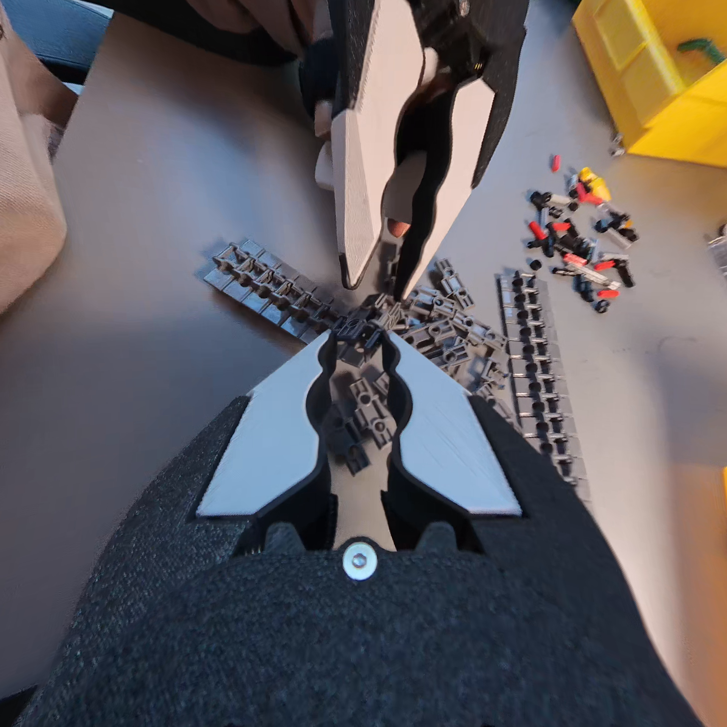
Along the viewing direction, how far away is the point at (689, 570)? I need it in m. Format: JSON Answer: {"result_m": 0.181}
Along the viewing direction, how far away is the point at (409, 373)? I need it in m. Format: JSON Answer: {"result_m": 0.105}
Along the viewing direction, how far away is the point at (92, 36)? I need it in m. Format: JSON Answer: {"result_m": 0.274}
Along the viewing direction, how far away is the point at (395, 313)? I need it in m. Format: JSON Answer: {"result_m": 0.162}
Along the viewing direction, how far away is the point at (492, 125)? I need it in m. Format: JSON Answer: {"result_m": 0.147}
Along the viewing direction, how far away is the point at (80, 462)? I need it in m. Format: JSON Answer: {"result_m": 0.132}
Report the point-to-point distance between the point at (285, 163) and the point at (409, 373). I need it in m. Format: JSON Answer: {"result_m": 0.179}
